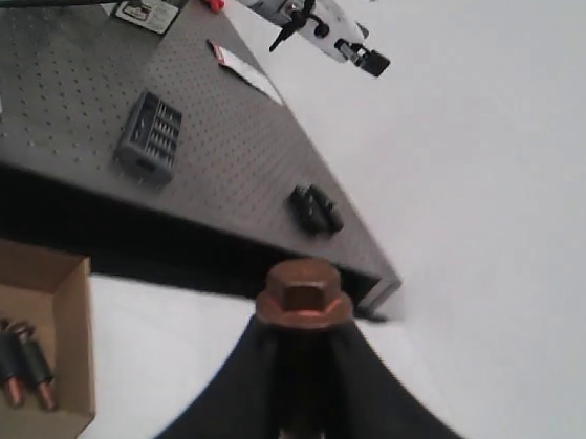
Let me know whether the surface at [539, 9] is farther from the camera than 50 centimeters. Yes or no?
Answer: Yes.
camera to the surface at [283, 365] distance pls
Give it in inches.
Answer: 3.9 inches.
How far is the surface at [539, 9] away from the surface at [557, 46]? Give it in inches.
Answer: 2.8 inches.
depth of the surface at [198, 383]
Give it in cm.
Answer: 46.6 centimeters.
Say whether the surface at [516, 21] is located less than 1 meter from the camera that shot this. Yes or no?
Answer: Yes.
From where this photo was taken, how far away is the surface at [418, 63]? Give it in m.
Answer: 0.880 meters.
